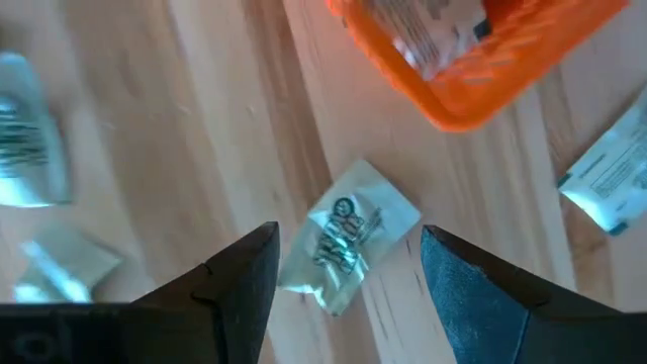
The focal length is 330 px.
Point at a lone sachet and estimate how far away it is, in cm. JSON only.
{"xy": [344, 248], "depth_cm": 13.6}
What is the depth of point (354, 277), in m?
0.137
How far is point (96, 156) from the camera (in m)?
0.136
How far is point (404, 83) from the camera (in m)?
0.081
